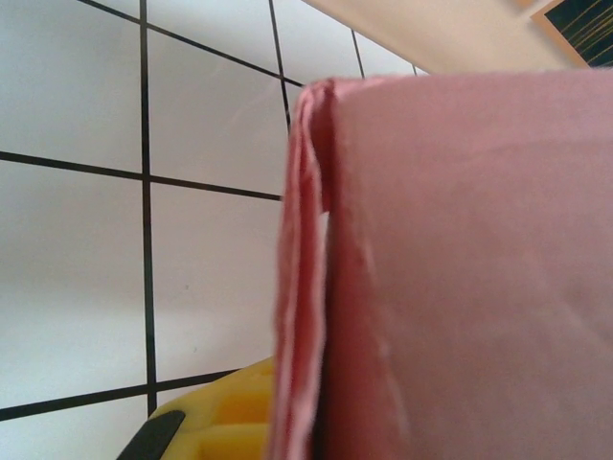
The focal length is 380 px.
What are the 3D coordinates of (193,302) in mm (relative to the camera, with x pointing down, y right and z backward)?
(34, -54, -186)

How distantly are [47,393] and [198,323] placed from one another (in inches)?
2.54

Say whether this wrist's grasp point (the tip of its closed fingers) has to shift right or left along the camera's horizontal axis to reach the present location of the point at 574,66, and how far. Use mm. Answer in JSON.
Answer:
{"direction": "right", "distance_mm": 381}

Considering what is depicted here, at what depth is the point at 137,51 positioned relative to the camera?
0.212 m

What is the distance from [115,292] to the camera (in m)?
0.165

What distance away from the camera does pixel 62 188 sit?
0.166m

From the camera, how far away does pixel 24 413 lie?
0.441 ft

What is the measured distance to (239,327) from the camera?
0.197 metres

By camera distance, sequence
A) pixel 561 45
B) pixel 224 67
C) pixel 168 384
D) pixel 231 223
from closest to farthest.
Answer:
1. pixel 168 384
2. pixel 231 223
3. pixel 224 67
4. pixel 561 45

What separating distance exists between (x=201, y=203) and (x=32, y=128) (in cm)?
8.2

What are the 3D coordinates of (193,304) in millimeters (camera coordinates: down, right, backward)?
(35, -54, -186)

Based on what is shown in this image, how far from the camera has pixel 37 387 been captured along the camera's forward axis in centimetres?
13.9

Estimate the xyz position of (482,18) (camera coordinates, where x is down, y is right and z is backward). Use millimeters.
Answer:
(-242, 201, -425)

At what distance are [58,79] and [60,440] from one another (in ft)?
0.520

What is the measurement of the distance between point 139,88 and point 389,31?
31.0 centimetres

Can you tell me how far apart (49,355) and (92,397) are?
23mm

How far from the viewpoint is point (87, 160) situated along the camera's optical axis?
0.176 metres

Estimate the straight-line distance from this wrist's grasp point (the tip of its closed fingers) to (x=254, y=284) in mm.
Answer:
121

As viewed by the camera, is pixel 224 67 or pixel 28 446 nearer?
pixel 28 446

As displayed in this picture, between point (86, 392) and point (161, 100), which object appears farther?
point (161, 100)

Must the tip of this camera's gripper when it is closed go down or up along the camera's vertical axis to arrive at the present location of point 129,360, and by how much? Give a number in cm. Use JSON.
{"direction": "down", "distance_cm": 2.1}

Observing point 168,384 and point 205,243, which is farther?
point 205,243

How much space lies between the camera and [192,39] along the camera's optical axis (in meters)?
0.240

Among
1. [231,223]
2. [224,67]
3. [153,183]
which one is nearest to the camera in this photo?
[153,183]

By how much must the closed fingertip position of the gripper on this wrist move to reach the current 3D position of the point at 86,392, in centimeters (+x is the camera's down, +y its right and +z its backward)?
(2.9, -8.7, -5.4)

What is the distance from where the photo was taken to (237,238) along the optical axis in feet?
0.700

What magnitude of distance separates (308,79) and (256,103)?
68mm
